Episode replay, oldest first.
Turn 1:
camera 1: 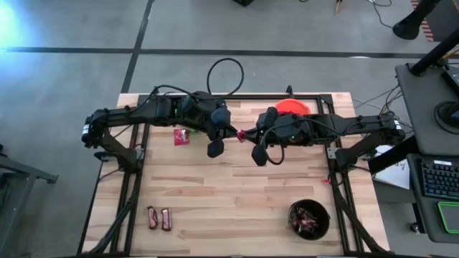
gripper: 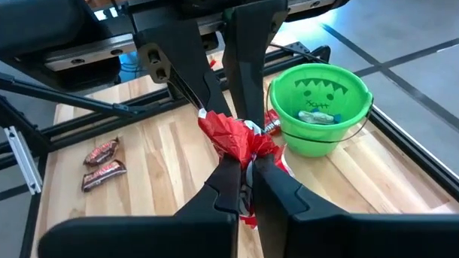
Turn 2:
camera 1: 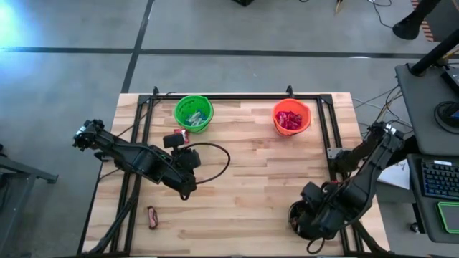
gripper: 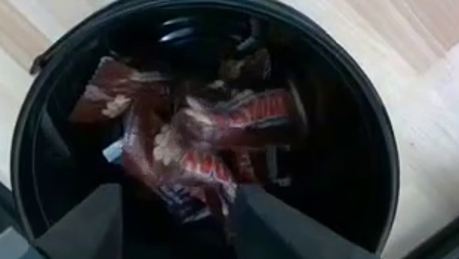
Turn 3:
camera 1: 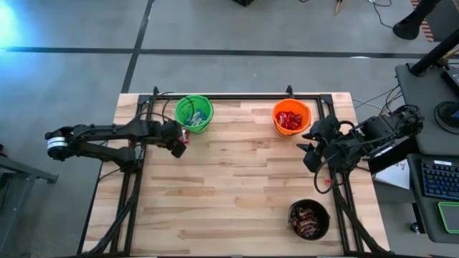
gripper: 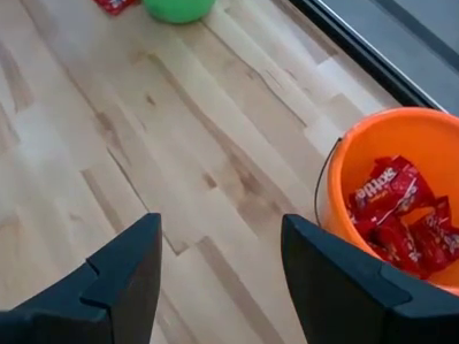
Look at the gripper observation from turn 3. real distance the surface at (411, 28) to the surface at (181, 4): 1.572 meters
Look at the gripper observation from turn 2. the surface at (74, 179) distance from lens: 0.220 meters
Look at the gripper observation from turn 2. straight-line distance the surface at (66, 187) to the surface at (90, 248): 0.151 meters
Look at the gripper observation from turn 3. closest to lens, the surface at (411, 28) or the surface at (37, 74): the surface at (37, 74)
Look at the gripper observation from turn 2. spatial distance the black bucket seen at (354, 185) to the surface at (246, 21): 0.101 meters
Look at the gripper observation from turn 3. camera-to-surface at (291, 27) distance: 0.571 meters
